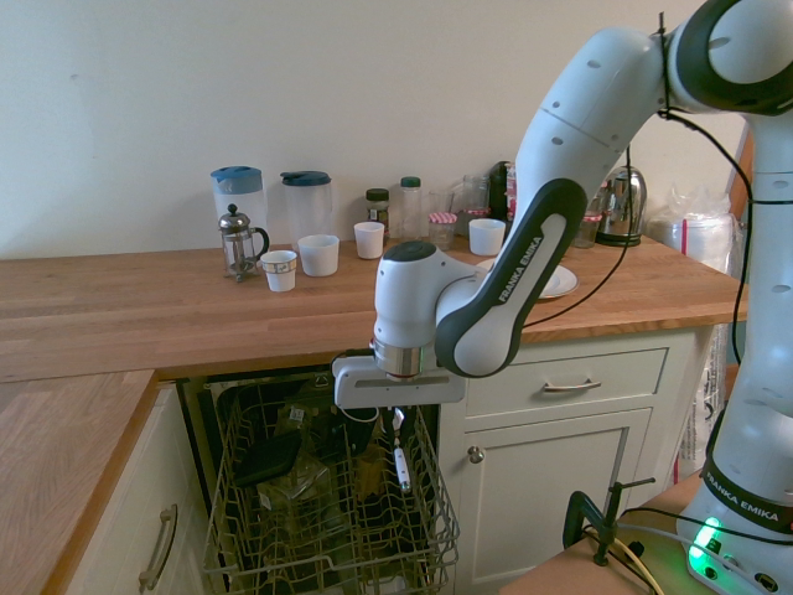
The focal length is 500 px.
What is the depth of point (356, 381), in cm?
72.8
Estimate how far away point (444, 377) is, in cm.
74.6
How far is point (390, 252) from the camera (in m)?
0.657
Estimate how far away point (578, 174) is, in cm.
53.6
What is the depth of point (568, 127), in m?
0.531
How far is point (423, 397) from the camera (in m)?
0.755
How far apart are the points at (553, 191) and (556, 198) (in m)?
0.009
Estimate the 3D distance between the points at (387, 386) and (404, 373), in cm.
5.2
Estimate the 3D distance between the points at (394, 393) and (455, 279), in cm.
20.5
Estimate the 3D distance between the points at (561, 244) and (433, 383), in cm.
30.4
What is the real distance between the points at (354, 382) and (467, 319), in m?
0.233
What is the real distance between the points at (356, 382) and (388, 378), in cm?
4.8
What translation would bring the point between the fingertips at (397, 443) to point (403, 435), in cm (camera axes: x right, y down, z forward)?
1.0, -1.8, -2.1
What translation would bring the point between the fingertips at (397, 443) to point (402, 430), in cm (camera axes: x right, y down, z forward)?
0.8, -2.7, -2.7
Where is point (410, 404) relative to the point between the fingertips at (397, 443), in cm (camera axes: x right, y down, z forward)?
2.1, -7.4, -4.9
